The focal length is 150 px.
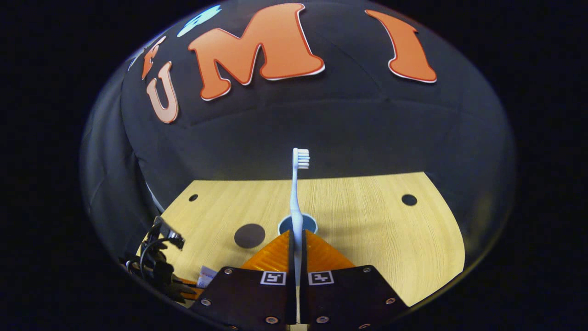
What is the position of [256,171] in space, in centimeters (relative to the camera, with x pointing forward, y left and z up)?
(53.8, 14.6, -0.8)

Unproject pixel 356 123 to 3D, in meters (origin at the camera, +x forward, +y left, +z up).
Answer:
(0.340, -0.160, 0.134)

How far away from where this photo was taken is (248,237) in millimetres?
342

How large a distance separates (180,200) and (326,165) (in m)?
0.681

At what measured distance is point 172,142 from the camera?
487 millimetres

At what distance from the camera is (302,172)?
1.656 feet

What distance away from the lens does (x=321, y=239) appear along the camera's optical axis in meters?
0.119

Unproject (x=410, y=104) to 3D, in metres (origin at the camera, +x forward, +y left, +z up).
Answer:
(0.255, -0.298, 0.189)

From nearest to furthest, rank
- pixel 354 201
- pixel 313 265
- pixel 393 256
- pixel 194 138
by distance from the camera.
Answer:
pixel 313 265, pixel 393 256, pixel 354 201, pixel 194 138

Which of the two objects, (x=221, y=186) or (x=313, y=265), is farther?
(x=221, y=186)

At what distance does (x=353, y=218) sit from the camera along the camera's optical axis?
34.2 centimetres

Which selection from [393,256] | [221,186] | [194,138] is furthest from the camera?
[221,186]

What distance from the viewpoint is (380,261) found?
0.212 metres

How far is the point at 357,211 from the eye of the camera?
35.7cm

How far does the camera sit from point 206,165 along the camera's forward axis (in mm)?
562

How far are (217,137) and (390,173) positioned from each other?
618mm

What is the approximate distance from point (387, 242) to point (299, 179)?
0.378m

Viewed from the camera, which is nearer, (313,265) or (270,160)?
(313,265)

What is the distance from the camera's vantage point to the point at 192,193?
0.571m

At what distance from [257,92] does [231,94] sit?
0.263ft

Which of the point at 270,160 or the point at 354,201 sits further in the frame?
the point at 270,160

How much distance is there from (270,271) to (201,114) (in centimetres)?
50.8

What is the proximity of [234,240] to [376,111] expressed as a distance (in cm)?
53.7
